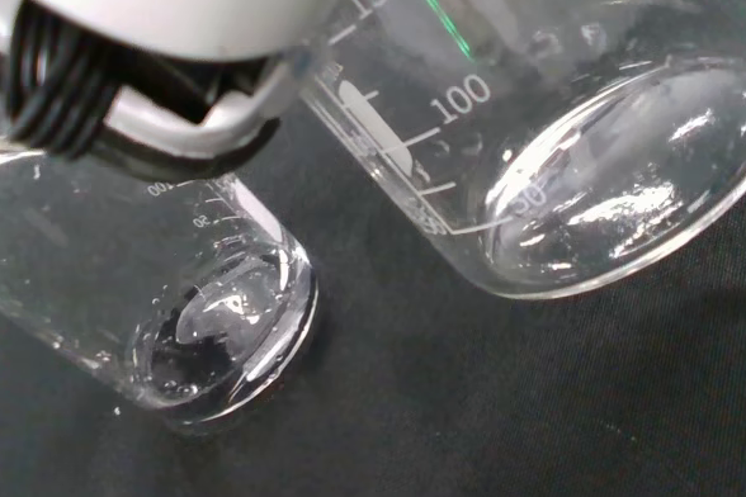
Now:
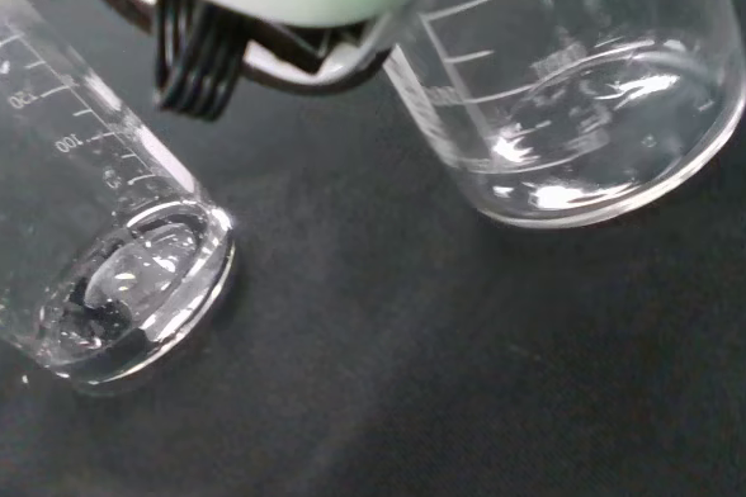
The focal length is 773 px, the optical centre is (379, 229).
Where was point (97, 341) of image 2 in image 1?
[189, 383]
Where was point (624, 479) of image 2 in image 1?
out of view
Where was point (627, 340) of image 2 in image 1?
[725, 427]
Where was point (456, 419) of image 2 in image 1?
[552, 495]
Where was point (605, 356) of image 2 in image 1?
[704, 443]
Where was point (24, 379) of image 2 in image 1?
[116, 411]
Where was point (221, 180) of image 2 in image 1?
[297, 218]
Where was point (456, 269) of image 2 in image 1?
[544, 334]
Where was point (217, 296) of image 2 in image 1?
[304, 339]
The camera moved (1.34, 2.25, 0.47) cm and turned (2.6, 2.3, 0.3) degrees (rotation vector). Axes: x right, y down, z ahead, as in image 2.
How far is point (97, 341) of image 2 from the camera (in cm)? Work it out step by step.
Match in image 1: (189, 383)
Lens distortion: small
Without the rotation = (189, 383) rotated by (-2.6, -2.3, -0.3) degrees = (155, 423)
Shift in y = 423 - 341 = 82 px
Pixels from centre = 423 - 229 = 194 px
Depth = (focal length · move down - pixels from centre · move ahead) / shift = (773 · 2.25 - 194 · 0.47) / 82 = (1739.25 - 91.18) / 82 = 1648.07 / 82 = 20.1 cm
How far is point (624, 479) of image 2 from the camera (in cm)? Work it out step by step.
Match in image 1: out of view, so can't triangulate
Depth by eye ≈ 12.2 cm
